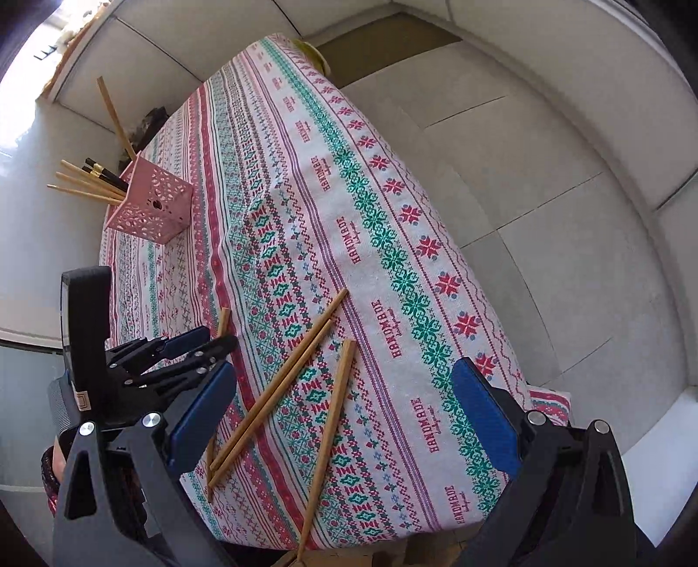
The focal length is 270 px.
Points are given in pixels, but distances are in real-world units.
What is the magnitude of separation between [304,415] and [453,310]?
5.40 inches

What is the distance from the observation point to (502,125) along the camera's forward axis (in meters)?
0.465

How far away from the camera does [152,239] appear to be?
0.969 ft

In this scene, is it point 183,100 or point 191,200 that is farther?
point 183,100

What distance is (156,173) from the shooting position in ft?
0.817

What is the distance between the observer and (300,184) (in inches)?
9.06

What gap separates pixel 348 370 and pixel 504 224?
44.9 cm

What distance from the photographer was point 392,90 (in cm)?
59.3

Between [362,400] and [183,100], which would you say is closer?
[362,400]

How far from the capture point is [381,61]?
62.9 centimetres

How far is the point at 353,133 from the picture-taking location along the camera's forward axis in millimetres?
222

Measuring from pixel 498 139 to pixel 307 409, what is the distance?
0.636 m

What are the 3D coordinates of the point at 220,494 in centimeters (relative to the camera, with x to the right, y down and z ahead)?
(-13.9, 23.2, 21.3)

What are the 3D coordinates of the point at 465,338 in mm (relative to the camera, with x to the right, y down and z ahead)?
(78, 32, 158)

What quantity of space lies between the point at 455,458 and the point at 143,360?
0.870 feet

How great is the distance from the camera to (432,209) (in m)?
0.196

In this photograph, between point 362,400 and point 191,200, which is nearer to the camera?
point 362,400

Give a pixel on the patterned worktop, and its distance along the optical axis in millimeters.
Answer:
(305, 174), 230 millimeters
